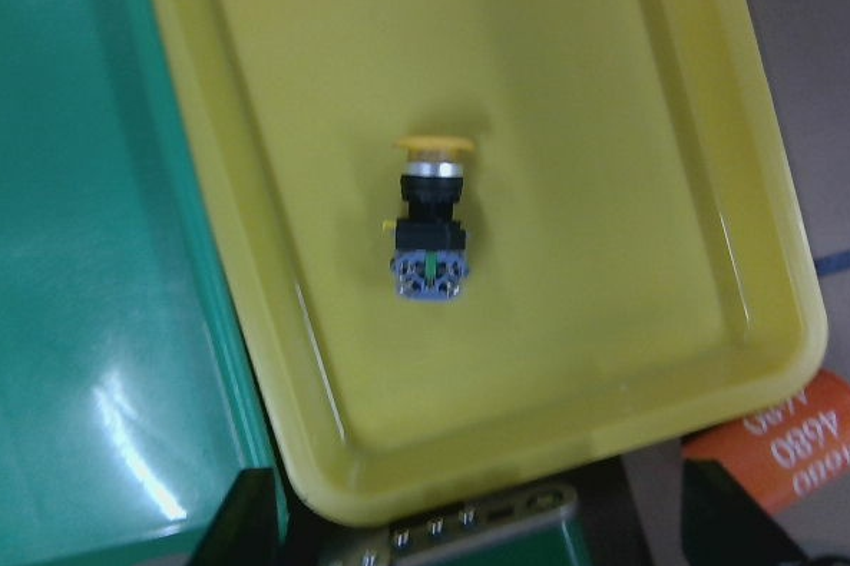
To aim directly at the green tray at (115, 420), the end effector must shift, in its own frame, down.
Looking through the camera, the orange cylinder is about 30.5 cm away.
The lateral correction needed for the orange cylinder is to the right.
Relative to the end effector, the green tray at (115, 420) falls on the left.
